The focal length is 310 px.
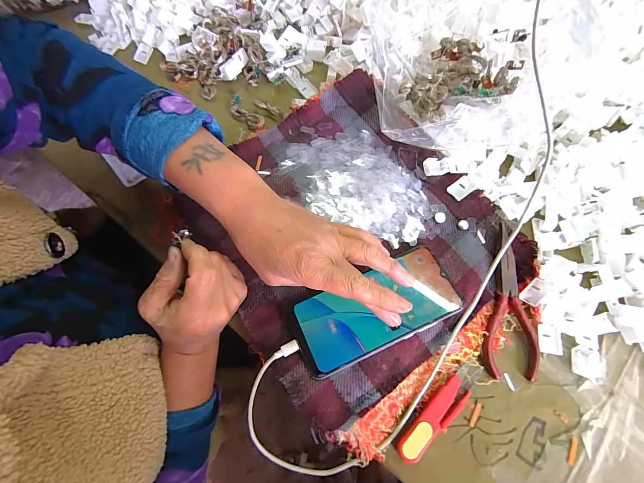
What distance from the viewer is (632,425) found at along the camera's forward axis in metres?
0.287

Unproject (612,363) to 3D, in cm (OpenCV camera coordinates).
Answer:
(28.6, 12.0, 30.4)

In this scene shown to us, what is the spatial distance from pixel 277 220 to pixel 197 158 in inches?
3.27

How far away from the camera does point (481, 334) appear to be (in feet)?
0.983

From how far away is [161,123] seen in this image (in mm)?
255

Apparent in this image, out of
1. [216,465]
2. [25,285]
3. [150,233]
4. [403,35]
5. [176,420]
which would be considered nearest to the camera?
[25,285]

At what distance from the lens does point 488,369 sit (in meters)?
0.298

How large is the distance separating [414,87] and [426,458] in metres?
0.384

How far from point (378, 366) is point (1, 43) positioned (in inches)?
15.88

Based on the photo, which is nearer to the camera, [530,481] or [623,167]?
[530,481]

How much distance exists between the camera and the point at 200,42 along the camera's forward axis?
418mm

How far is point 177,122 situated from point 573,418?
1.454ft

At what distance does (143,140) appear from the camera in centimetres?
25.4

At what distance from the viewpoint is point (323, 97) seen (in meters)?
0.379

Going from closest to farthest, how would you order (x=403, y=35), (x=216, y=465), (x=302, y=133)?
(x=302, y=133)
(x=403, y=35)
(x=216, y=465)

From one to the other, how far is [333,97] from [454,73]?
161 mm

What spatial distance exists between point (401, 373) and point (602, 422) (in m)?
0.192

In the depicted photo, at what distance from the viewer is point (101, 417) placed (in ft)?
0.748

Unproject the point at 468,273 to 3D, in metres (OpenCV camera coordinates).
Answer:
(0.151, 0.033, 0.318)

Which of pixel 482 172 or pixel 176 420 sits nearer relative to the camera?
pixel 176 420

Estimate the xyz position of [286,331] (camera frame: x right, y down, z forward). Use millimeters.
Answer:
(-34, 86, 297)

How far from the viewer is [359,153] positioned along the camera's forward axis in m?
0.365

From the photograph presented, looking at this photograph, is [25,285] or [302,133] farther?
[302,133]
